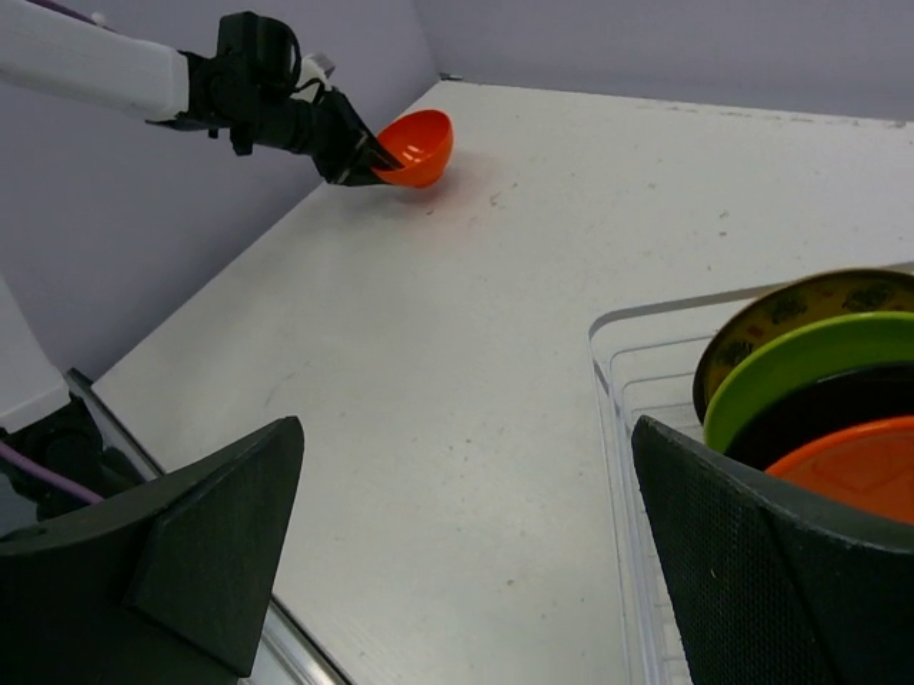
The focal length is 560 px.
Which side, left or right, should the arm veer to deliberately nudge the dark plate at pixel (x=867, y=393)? right
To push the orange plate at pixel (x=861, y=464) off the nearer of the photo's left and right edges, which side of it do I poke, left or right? left
